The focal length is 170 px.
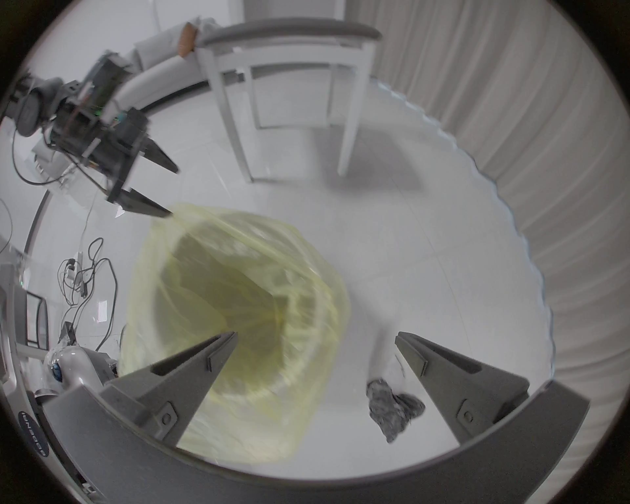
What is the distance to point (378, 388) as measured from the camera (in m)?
0.256

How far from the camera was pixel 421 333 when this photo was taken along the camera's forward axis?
296 mm

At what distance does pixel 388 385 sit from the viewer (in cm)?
26.5

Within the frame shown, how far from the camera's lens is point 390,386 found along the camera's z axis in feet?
0.869
